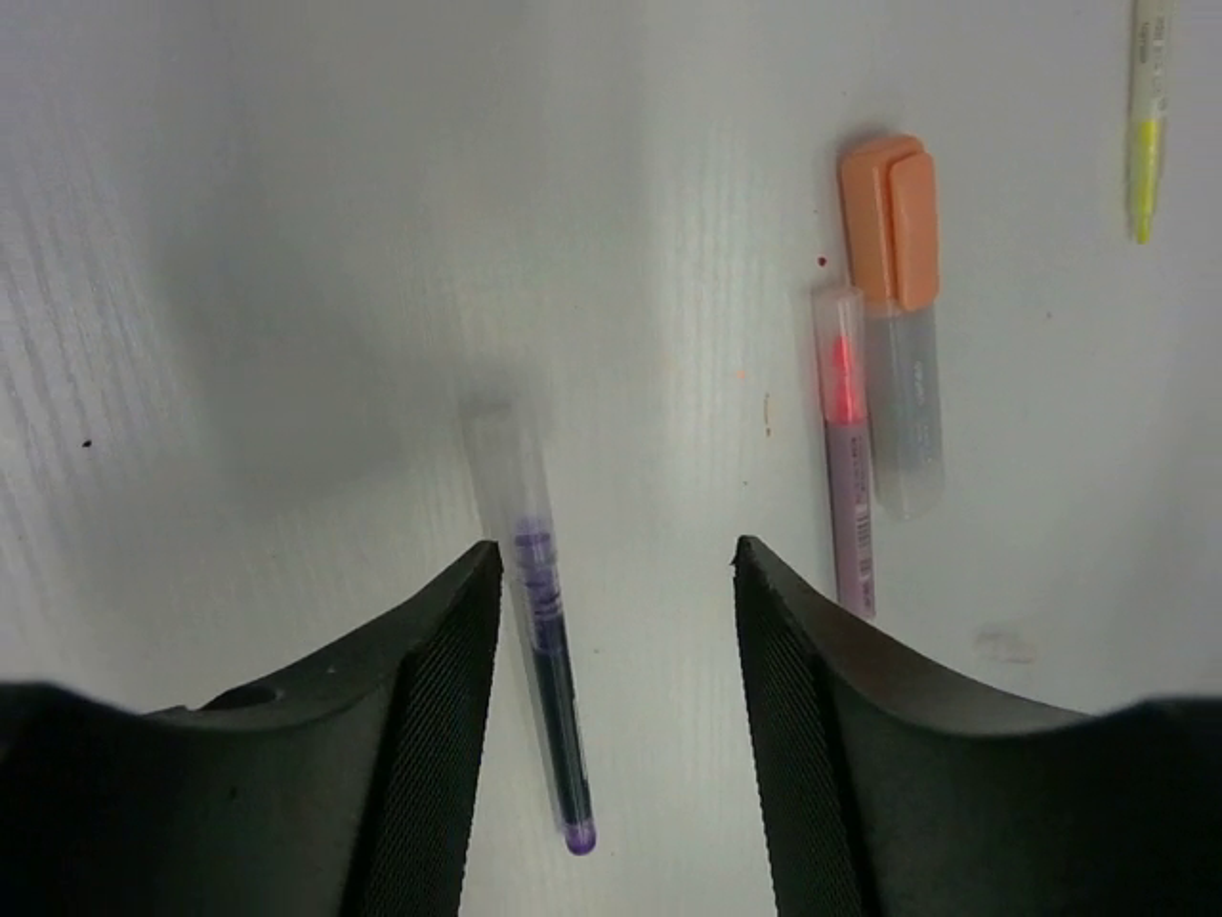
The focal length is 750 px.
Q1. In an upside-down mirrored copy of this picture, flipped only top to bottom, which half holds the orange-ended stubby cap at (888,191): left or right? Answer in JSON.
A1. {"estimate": "right"}

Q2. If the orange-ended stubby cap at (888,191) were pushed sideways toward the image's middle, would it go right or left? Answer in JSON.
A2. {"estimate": "left"}

